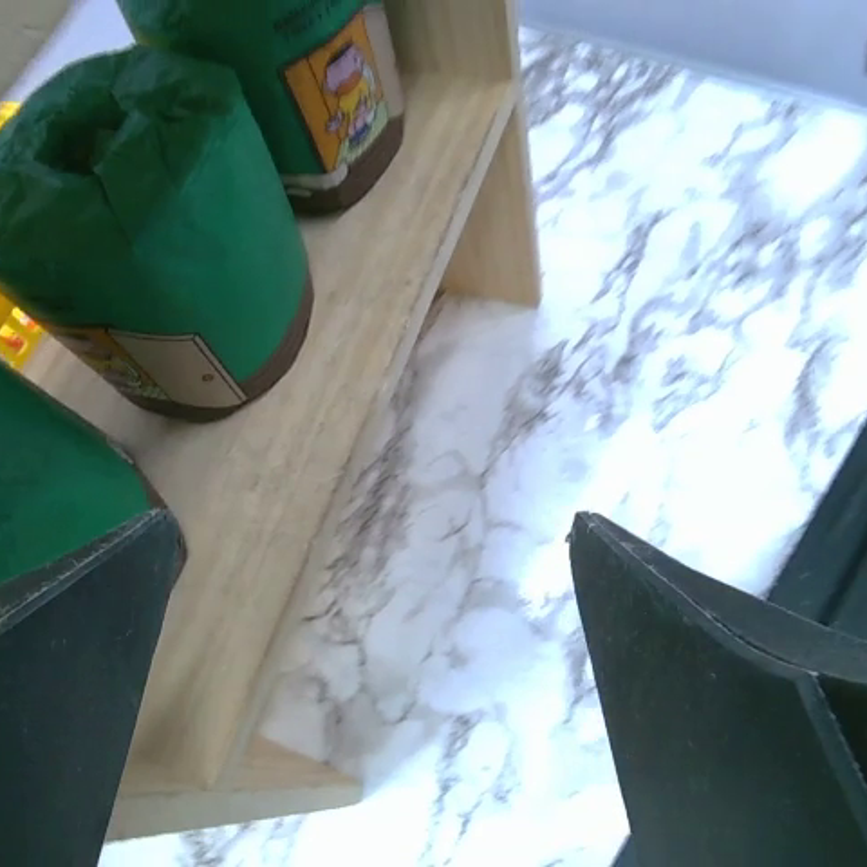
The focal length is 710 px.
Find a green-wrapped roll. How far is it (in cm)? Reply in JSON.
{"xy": [125, 208], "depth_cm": 23.2}
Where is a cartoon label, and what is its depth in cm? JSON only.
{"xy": [172, 369], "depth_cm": 29.1}
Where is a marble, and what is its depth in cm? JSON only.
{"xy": [750, 244], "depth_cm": 54.7}
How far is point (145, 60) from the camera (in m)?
0.270
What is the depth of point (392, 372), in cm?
32.5
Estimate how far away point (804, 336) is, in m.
0.506
